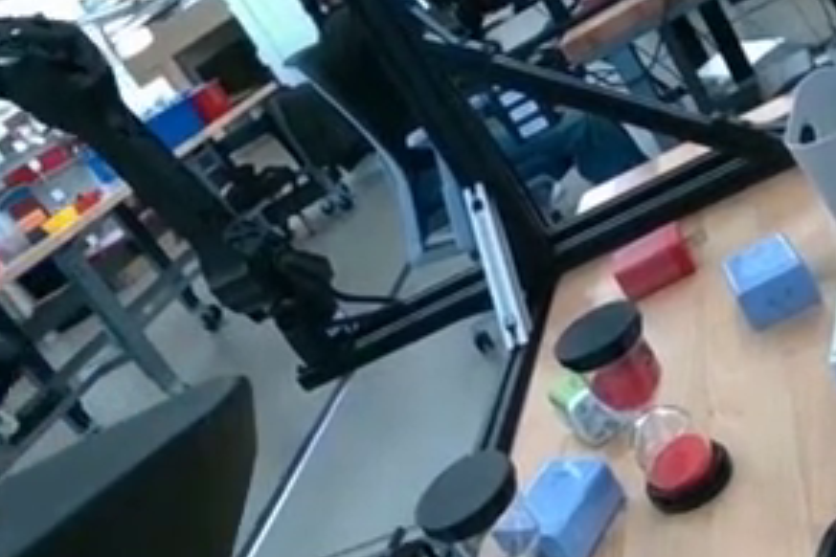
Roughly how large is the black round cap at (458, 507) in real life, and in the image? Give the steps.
Real size: about 4.3 cm
Opposite edges: (432, 534), (508, 459)
Apparent size = sqrt((508 - 432)^2 + (534 - 459)^2) = 107 px
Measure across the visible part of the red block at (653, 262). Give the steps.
Real size: about 6.0 cm
Opposite edges: (616, 281), (688, 245)
Apparent size = sqrt((688 - 616)^2 + (281 - 245)^2) = 80 px
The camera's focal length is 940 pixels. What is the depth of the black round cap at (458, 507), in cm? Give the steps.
Depth = focal length * real size / apparent size = 940 * 4.3 / 107 = 37.8 cm
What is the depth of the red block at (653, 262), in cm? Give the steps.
Depth = focal length * real size / apparent size = 940 * 6.0 / 80 = 70.5 cm
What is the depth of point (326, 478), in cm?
278.1
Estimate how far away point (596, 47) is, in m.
1.93
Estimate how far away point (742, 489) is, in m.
0.45
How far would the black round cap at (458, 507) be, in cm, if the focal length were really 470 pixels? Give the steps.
Depth = focal length * real size / apparent size = 470 * 4.3 / 107 = 18.9 cm
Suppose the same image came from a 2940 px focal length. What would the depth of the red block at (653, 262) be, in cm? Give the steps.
Depth = focal length * real size / apparent size = 2940 * 6.0 / 80 = 220.5 cm
